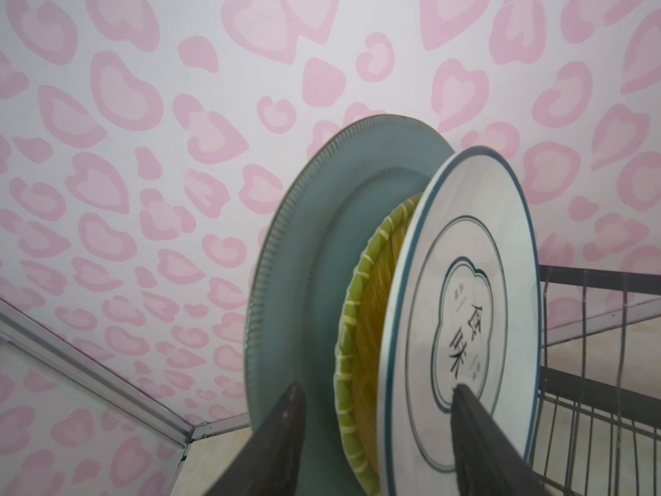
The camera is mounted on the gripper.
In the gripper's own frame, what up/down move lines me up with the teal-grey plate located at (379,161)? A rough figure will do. The up/down move of the end effector in its own frame that lines it up with the teal-grey plate located at (379,161) is 5 cm up.
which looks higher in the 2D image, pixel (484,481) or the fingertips The fingertips are higher in the 2D image.
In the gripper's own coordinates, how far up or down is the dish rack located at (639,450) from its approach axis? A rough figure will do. The gripper's vertical error to the dish rack located at (639,450), expressed in its own frame, is 24 cm down.
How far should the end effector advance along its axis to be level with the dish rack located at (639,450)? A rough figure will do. 12 cm from the fingertips.
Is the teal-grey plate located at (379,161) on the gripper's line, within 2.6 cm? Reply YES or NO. NO
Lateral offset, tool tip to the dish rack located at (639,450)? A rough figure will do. Roughly 28 cm to the right for the dish rack located at (639,450).
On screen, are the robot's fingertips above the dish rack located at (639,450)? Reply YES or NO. YES.
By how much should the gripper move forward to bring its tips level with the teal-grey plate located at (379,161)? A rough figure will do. 10 cm along the approach axis.
